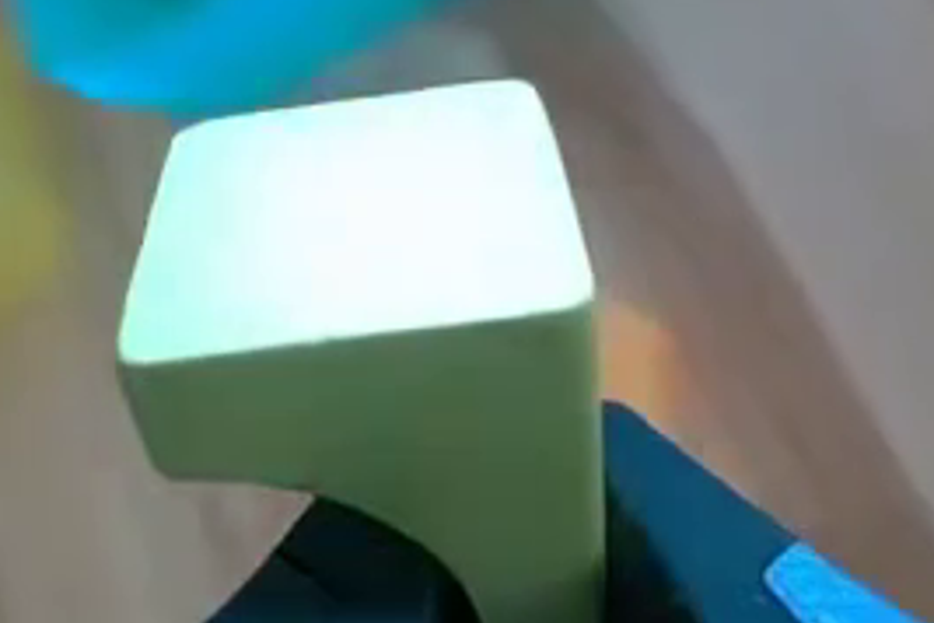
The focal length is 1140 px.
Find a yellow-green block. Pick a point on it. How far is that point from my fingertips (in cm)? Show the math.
Where the fingertips would meet: at (496, 455), depth ≈ 10.9 cm
Yellow-green block: at (355, 330), depth ≈ 7.4 cm
Forward = object depth − fingertip depth = 7.4 − 10.9 = -3.5 cm
Right of the fingertips ≈ -1.3 cm
Down from the fingertips ≈ -1.4 cm
Distance = √(forward² + right² + down²) = √((-3.5)² + (-1.3)² + (-1.4)²) = 4.0 cm
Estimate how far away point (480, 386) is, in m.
0.075
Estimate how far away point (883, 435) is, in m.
0.275
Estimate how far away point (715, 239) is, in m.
0.303
